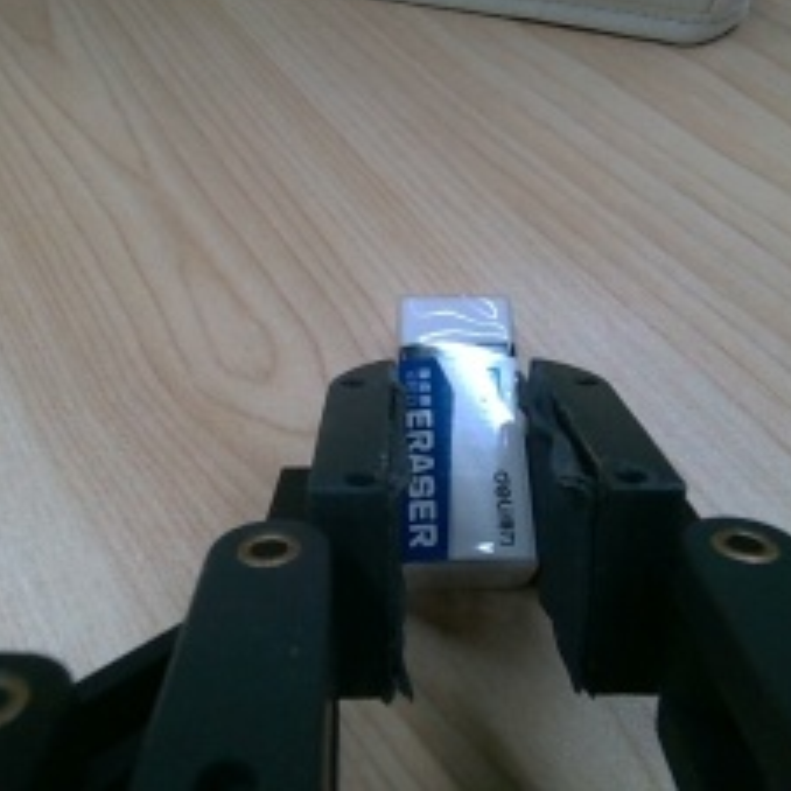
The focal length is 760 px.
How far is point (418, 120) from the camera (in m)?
0.157
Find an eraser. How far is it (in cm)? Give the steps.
Location: (463, 453)
Opposite edges: (460, 300), (470, 587)
Apparent span = √((470 - 460)² + (587 - 300)²) = 287 px
Physical span ≈ 3.5 cm
Distance from the camera = focal length · physical span / apparent span = 760 · 3.5 / 287 = 9.3 cm
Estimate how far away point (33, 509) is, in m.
0.112
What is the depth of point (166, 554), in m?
0.109
